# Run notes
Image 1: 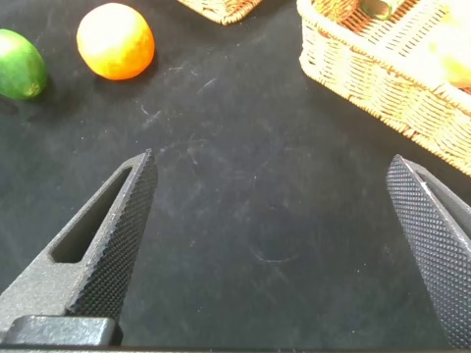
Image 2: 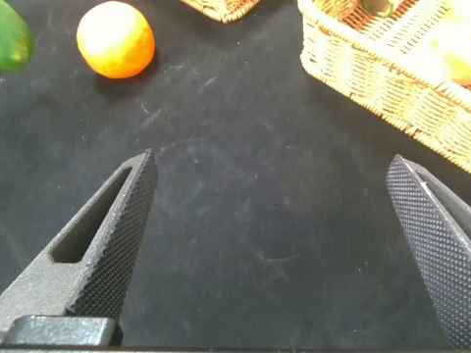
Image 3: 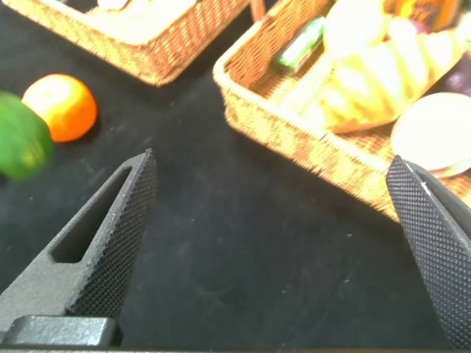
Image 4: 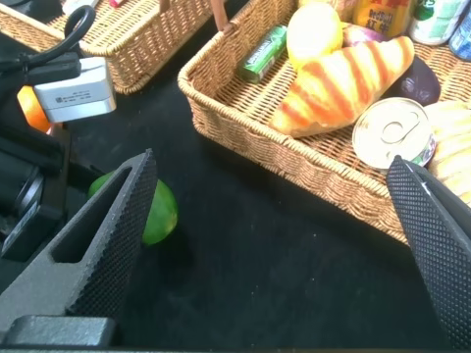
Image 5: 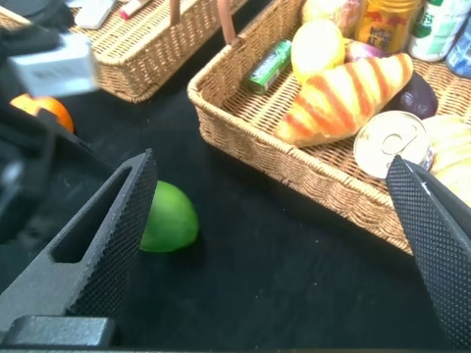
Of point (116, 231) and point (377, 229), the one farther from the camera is point (377, 229).
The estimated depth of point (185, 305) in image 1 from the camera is 0.246 metres.
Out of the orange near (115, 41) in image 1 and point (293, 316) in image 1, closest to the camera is point (293, 316) in image 1.
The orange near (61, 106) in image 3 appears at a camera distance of 0.347 metres.
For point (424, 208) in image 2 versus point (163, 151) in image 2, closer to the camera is point (424, 208) in image 2.
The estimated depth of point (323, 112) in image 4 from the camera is 0.291 metres.
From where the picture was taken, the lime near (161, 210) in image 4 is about 0.266 metres away.
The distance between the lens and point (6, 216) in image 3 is 0.348 metres.
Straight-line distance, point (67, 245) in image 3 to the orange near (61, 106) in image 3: 0.311 metres.
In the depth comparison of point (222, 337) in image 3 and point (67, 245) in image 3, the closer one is point (67, 245) in image 3.
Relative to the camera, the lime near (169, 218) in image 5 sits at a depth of 0.276 metres.
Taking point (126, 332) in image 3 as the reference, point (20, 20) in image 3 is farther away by 0.246 metres.
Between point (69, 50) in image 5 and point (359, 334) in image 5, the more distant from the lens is point (359, 334) in image 5.
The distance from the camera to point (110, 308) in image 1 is 0.088 metres.
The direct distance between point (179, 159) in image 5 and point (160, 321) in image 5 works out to 0.170 metres.
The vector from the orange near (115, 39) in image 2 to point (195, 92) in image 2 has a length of 0.089 metres.
